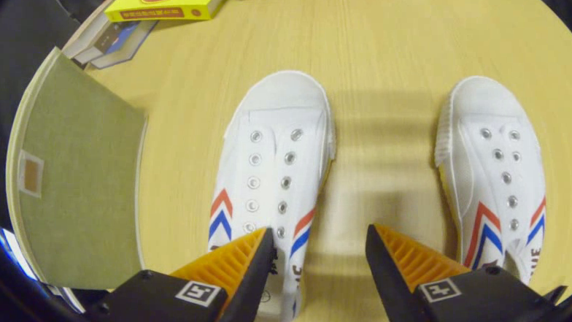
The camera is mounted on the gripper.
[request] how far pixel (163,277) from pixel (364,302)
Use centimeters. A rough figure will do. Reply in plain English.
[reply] The estimated distance from pixel (364,302) to pixel (163,277) is 15 centimeters.
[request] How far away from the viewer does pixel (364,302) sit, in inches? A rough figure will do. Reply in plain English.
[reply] Measured from the camera, pixel (364,302) is 6 inches away.
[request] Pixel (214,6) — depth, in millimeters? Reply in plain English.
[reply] From the lens, pixel (214,6) is about 293 millimeters away.
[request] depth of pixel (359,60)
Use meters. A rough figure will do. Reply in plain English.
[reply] Pixel (359,60) sits 0.21 meters from the camera.
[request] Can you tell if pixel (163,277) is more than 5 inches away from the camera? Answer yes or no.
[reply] No.
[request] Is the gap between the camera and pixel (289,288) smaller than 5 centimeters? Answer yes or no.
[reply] No.
